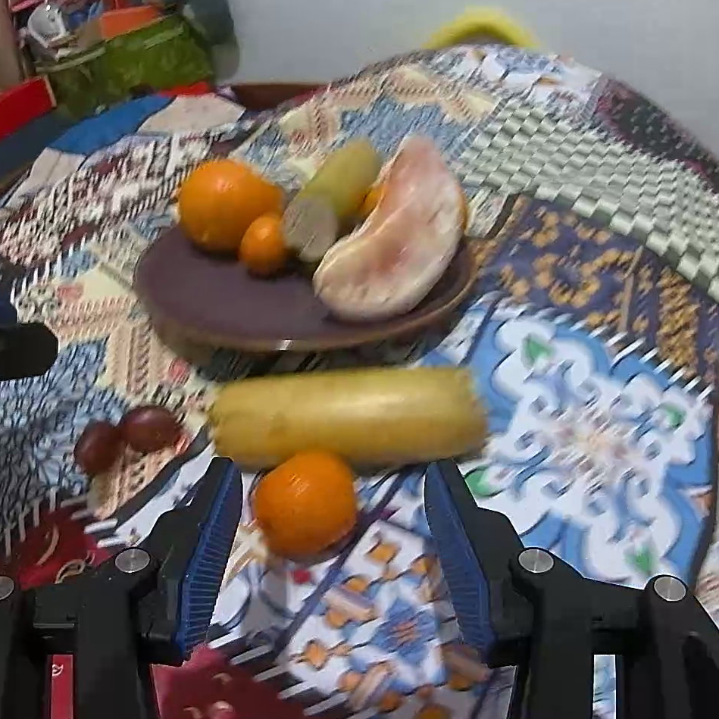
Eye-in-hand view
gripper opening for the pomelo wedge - 4.4 cm
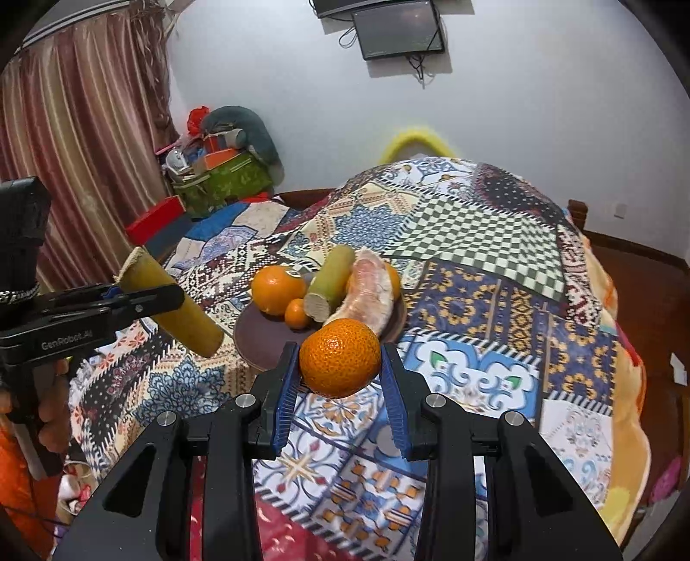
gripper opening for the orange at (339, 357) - 3.6 cm
